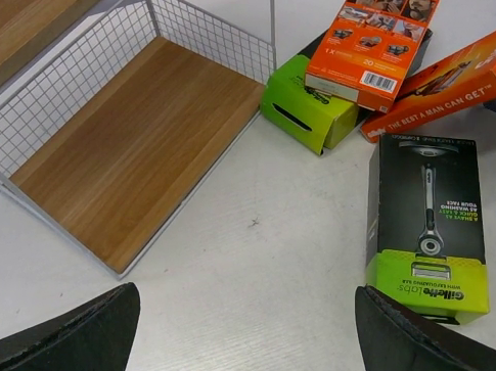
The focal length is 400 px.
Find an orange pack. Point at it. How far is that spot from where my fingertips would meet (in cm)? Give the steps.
Where the fingertips would meet: at (248, 292), depth ≈ 14.9 cm
Orange pack: at (360, 62), depth ≈ 42.2 cm
Forward = object depth − fingertip depth = 42.2 − 14.9 = 27.3 cm
Right of the fingertips ≈ 10.9 cm
Down from the fingertips ≈ -21.1 cm
Straight-line distance = √(forward² + right² + down²) = √(27.3² + 10.9² + (-21.1)²) = 36.2 cm
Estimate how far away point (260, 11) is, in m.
0.568
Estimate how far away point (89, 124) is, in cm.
48.9
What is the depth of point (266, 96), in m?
0.465
